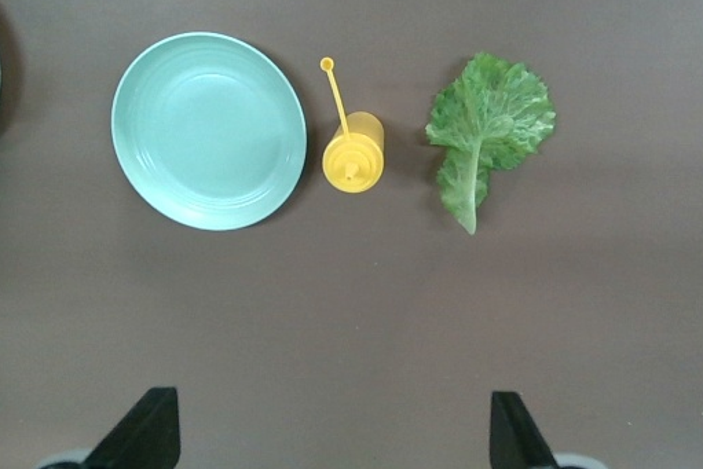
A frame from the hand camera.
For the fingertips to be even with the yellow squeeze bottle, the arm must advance 9.9 inches.
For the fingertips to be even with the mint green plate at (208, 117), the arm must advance 15.8 inches.
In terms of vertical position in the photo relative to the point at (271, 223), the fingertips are further down.
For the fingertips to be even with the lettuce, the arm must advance 14.6 inches.
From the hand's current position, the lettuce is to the right.
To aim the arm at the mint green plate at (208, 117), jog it 6.2 inches to the left and 4.3 inches up.
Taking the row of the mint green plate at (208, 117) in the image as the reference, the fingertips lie below it.
